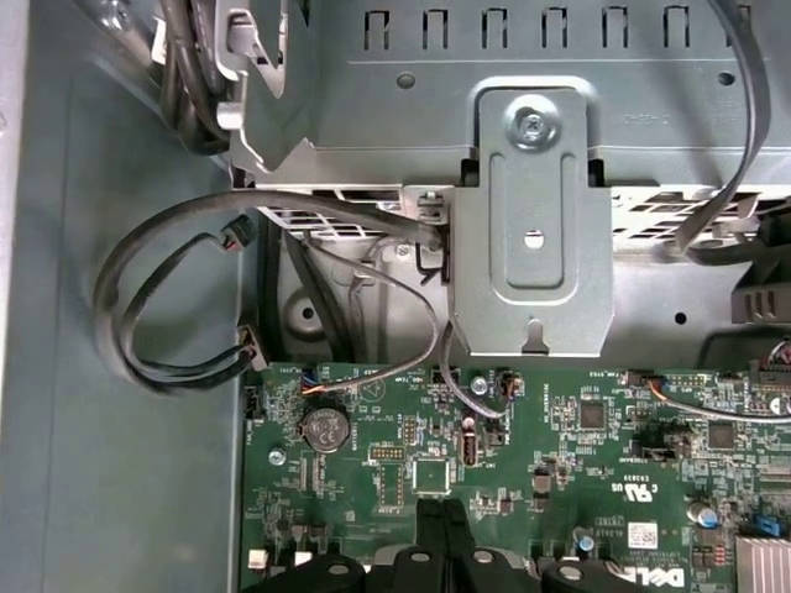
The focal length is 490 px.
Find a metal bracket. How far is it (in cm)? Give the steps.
Pixel: (532, 231)
Edge pixels: (532, 92), (532, 353)
Size in the image = 353 - 92 = 261 px
True size ≈ 8.2 cm
Depth = focal length * true size / size in the image = 490 * 8.2 / 261 = 15.4 cm
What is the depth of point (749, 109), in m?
0.125
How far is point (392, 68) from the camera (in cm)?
15.6
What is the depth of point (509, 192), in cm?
15.1
